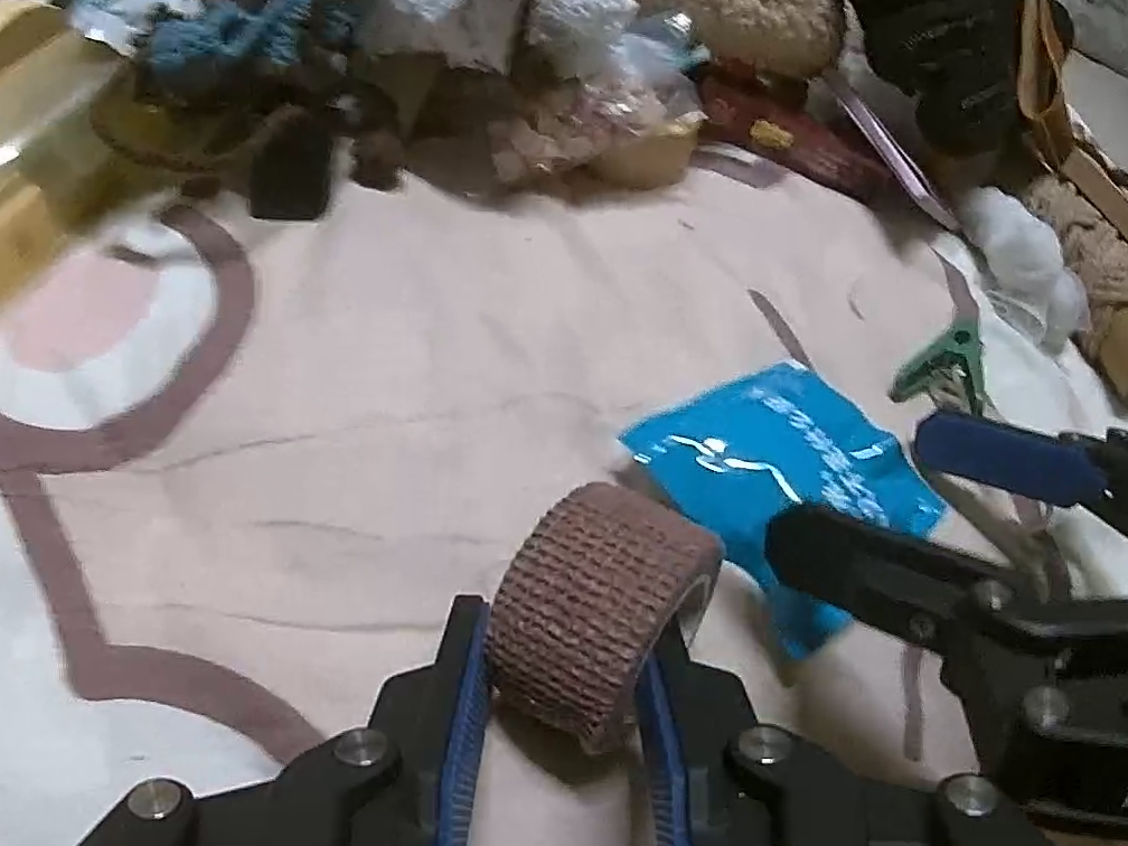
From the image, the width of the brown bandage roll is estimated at 1.0 inches.
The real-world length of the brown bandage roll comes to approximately 1.6 inches.
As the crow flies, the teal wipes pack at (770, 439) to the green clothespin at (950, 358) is 4.0 inches.
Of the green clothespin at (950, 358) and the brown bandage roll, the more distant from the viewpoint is the green clothespin.
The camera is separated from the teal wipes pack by 6.1 inches.
